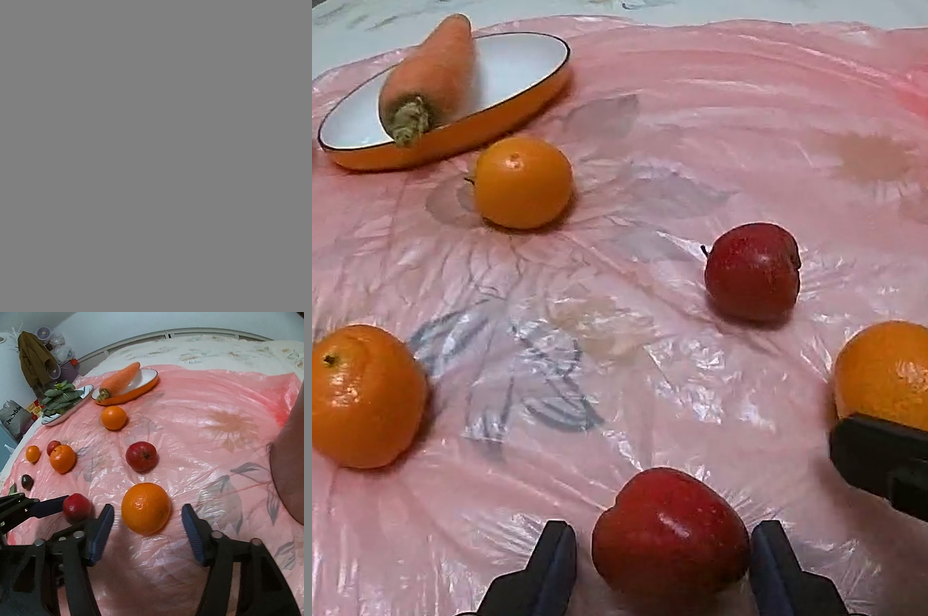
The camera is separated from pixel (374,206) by 21.6 cm.
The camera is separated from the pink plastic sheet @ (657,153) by 22.1 cm.
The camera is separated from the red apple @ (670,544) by 8.9 cm.
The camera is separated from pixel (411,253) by 18.9 cm.
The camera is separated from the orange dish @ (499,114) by 24.1 cm.
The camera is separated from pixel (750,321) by 15.4 cm.
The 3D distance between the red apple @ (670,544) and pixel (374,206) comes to 20.9 cm.
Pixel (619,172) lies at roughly 21.3 cm from the camera.
